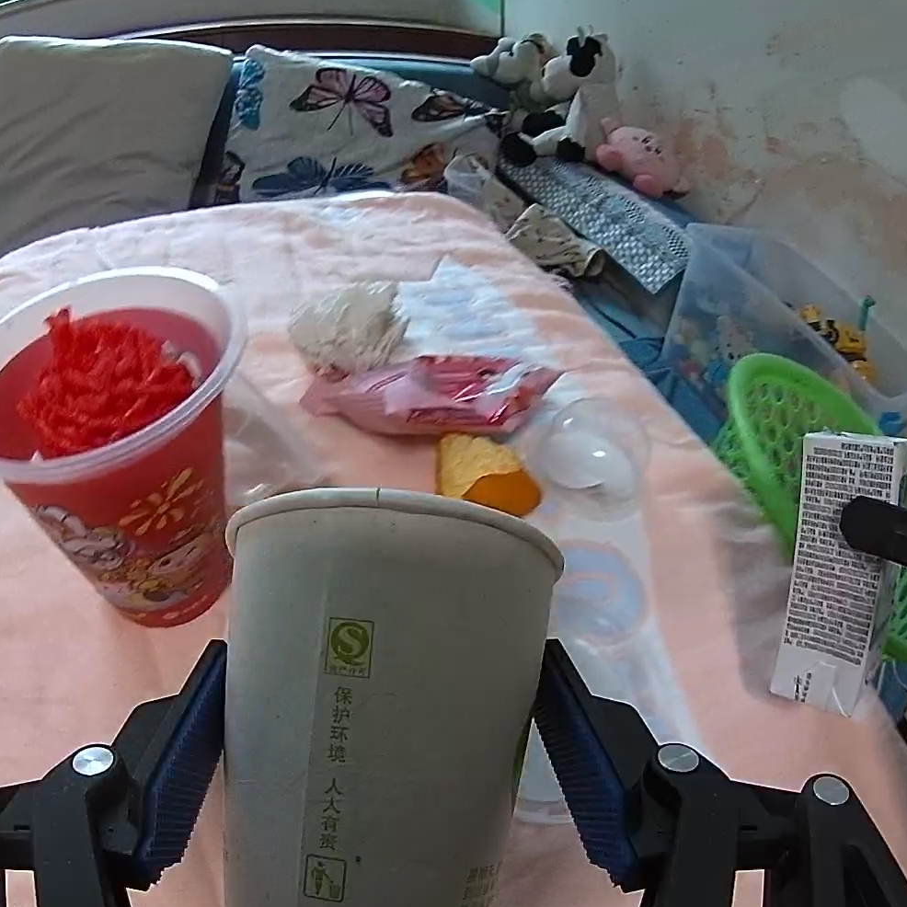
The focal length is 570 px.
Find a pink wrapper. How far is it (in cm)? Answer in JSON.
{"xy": [419, 396], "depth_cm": 24.3}
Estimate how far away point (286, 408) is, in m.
0.288
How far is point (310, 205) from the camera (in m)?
0.455
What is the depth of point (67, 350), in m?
0.141
